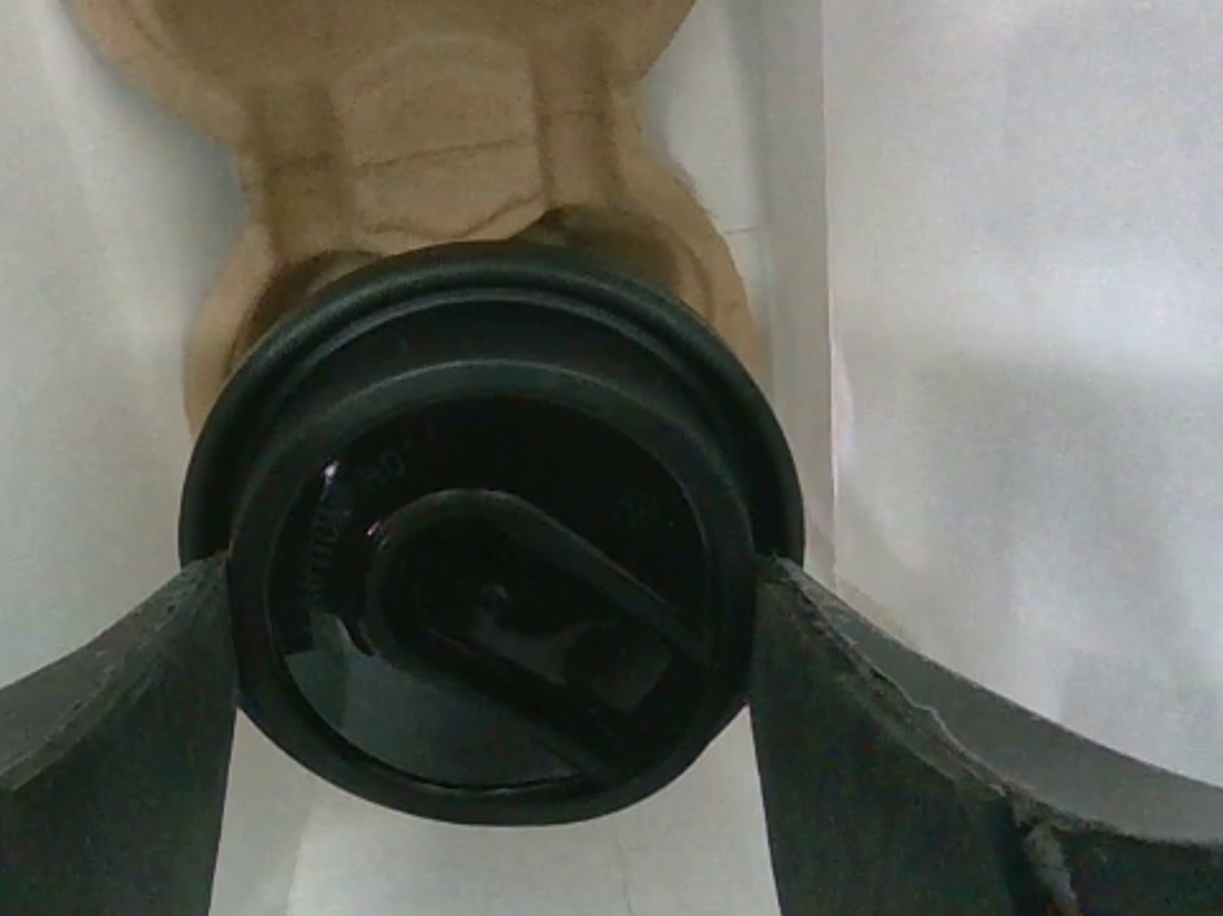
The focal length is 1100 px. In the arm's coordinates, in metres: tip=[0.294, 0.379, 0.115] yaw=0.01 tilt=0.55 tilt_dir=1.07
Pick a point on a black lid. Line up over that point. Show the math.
Black lid: pixel (494, 482)
Going straight down, the gripper lands at: (496, 577)
Error right in the picture ≈ -0.001 m
Error up in the picture ≈ 0.015 m
Picture right, in the arm's axes = (cos(yaw), sin(yaw)) = (cos(0.01), sin(0.01)) = (1.000, 0.010)
Picture up, in the arm's axes = (-sin(yaw), cos(yaw)) = (-0.010, 1.000)
Move = error right × picture right + error up × picture up = -0.001 × (1.000, 0.010) + 0.015 × (-0.010, 1.000) = (-0.001, 0.015) m
New position = tip + move = (0.294, 0.379) + (-0.001, 0.015) = (0.293, 0.394) m
Distance to move = √((-0.001)² + 0.015²) = 0.015 m
Lined up already (within 0.02 m)? 0.015 < 0.02, so yes
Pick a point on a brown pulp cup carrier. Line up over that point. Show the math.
Brown pulp cup carrier: pixel (397, 6)
Going straight down, the gripper lands at: (496, 577)
Error right in the picture ≈ 0.004 m
Error up in the picture ≈ 0.070 m
Picture right, in the arm's axes = (cos(yaw), sin(yaw)) = (cos(0.01), sin(0.01)) = (1.000, 0.010)
Picture up, in the arm's axes = (-sin(yaw), cos(yaw)) = (-0.010, 1.000)
Move = error right × picture right + error up × picture up = 0.004 × (1.000, 0.010) + 0.070 × (-0.010, 1.000) = (0.003, 0.070) m
New position = tip + move = (0.294, 0.379) + (0.003, 0.070) = (0.297, 0.449) m
Distance to move = √(0.003² + 0.070²) = 0.070 m
Lined up already (within 0.02 m)? 0.070 ≥ 0.02, so no
